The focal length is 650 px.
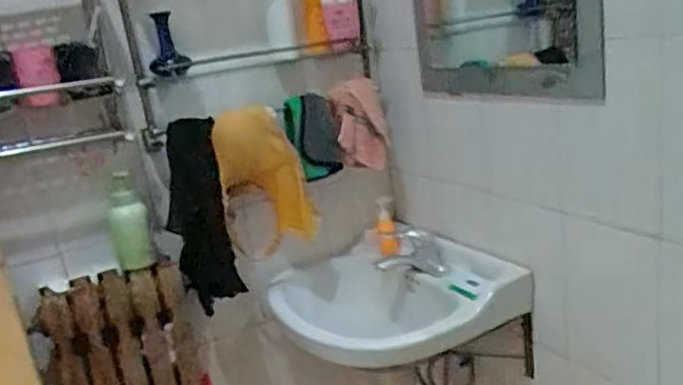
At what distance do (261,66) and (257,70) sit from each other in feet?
0.047

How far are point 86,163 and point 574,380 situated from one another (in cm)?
105.2

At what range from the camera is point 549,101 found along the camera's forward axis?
1157 mm

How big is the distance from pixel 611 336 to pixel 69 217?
1043 millimetres

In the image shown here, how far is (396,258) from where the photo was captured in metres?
1.501

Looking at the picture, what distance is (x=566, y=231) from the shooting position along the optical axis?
117.4 cm

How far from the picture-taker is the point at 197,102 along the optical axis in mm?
1361

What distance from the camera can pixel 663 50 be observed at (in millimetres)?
962

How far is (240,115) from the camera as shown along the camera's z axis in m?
1.401

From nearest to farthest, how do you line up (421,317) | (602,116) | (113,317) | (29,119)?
(602,116) → (29,119) → (113,317) → (421,317)

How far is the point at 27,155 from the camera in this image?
1.207m

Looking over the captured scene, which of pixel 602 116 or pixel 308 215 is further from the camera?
pixel 308 215

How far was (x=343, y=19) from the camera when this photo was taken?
145.6 centimetres

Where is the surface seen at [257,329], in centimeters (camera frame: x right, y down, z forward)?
(-20.0, 32.7, 153.7)

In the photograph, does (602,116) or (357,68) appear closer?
(602,116)

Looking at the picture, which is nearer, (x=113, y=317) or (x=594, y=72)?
(x=594, y=72)

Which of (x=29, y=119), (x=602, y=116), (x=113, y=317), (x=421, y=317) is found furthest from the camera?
(x=421, y=317)

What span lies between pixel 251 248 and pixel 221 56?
0.422m

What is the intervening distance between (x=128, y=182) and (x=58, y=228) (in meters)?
0.165

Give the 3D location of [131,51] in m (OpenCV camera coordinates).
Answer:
(-0.416, -0.278, 1.301)

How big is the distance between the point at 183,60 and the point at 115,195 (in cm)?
30.5

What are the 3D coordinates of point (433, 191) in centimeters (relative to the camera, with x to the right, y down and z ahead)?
(21.2, -0.2, 148.6)

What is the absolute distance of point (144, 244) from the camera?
1.371 m
